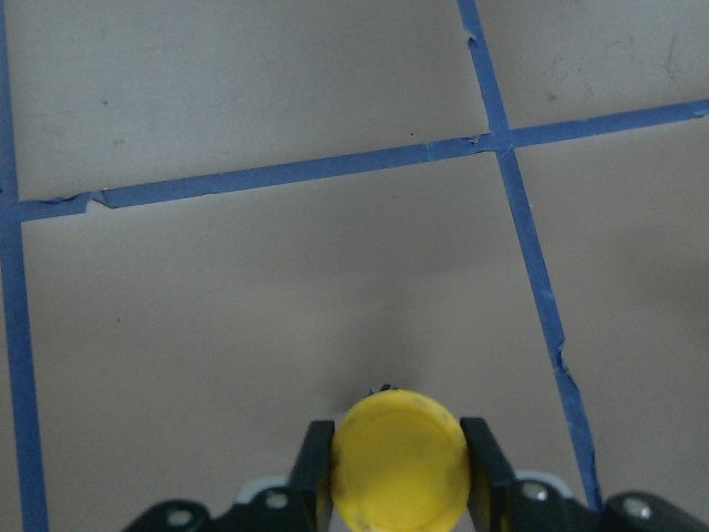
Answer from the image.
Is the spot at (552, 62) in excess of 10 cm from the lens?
Yes
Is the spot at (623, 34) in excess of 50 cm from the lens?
No
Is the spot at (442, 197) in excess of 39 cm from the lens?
No
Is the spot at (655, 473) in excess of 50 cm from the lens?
No
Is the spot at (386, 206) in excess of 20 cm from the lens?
Yes
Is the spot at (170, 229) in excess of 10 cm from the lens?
Yes
